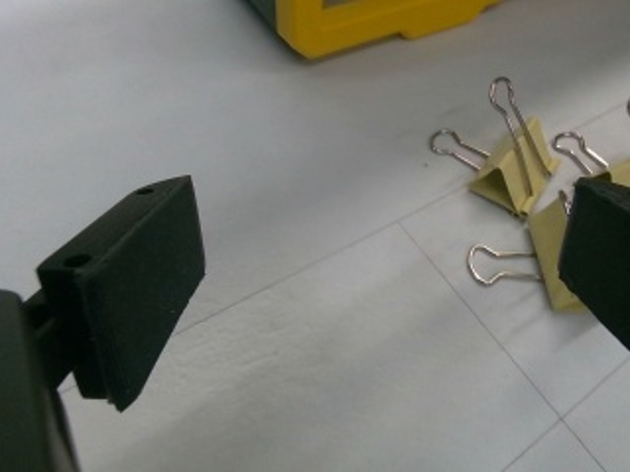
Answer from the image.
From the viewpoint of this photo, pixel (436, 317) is 15.3 centimeters away.
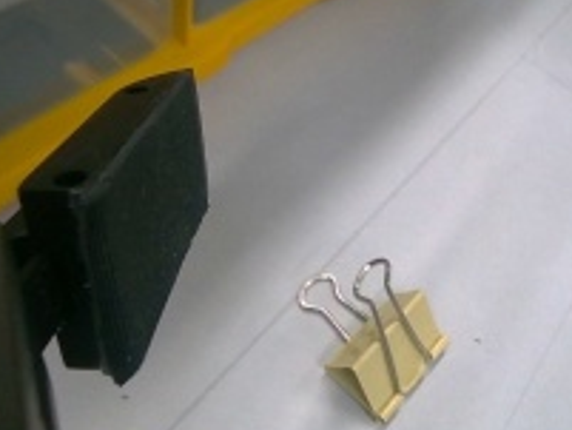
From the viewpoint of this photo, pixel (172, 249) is 10.2 centimeters away.
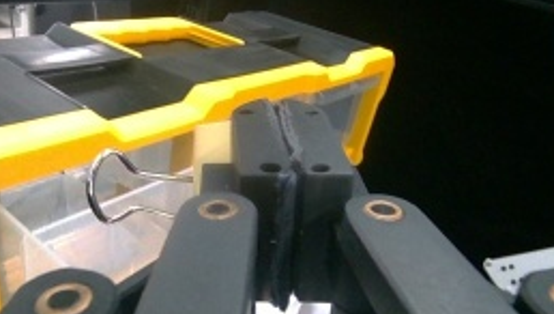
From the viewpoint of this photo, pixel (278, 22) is 46.8 centimeters away.
